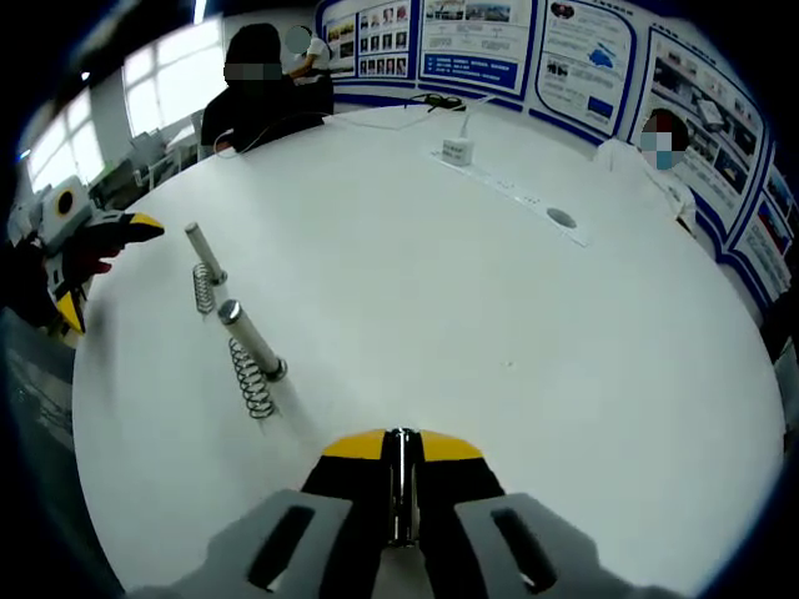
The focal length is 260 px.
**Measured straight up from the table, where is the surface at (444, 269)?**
0 mm.

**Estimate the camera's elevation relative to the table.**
134 mm.

